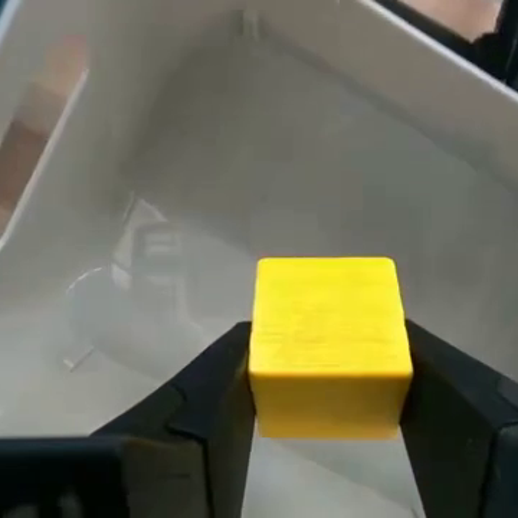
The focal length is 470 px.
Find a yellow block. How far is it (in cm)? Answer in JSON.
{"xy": [330, 357], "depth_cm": 8.6}
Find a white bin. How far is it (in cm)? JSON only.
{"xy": [278, 130], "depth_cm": 16.5}
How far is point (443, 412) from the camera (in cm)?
7.3
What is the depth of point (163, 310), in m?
0.182
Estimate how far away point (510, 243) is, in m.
0.173
